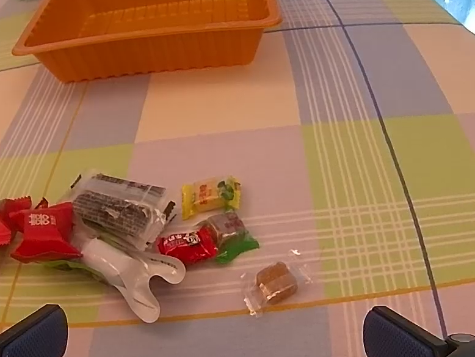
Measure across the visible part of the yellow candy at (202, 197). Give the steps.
Actual span ≈ 4.4 cm
Edge pixels: (181, 202), (240, 190)
Span in the image = √((240 − 181)² + (202 − 190)²) = 60 px
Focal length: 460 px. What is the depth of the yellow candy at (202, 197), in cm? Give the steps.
Depth = focal length × actual span ÷ span in the image = 460 × 4.4 ÷ 60 = 33.7 cm
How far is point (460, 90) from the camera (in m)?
0.40
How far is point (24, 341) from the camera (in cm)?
9.9
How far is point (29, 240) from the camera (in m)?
0.28
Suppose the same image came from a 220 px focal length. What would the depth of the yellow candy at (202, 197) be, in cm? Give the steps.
Depth = focal length × actual span ÷ span in the image = 220 × 4.4 ÷ 60 = 16.1 cm
